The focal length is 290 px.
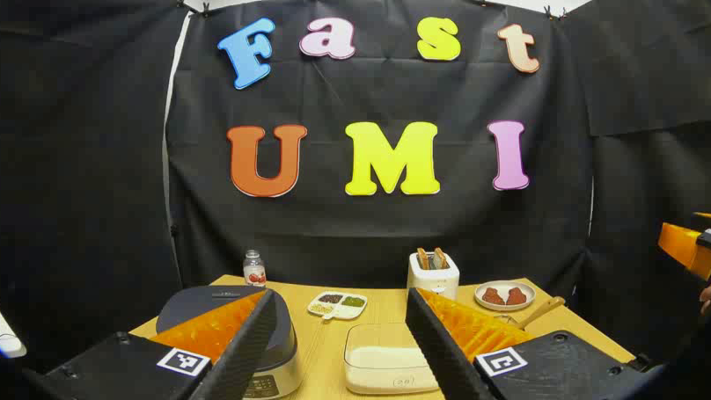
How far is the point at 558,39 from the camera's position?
798mm

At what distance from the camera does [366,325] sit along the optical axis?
2.074 ft

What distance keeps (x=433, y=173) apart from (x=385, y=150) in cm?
18.8

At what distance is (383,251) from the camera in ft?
3.163

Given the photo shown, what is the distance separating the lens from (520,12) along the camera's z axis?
0.835 m

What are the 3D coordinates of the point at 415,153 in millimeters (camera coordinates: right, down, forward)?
(208, -179, 938)

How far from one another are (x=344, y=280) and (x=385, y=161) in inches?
19.75

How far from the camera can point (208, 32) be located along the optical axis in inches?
35.53

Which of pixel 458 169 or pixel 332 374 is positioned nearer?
pixel 332 374

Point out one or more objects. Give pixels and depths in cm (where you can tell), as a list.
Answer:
- toaster [433, 273]: 64.7 cm
- rice box [386, 369]
- rice cooker [281, 350]: 33.2 cm

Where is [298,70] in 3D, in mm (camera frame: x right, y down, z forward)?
(-212, -540, 924)

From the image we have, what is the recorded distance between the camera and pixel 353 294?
832mm

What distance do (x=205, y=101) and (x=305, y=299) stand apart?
0.899m

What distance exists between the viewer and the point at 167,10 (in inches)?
28.11

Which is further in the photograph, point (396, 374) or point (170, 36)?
point (170, 36)

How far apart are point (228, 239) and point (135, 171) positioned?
0.465 meters

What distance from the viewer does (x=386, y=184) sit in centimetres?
94.4

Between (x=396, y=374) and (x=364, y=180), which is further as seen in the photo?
(x=364, y=180)
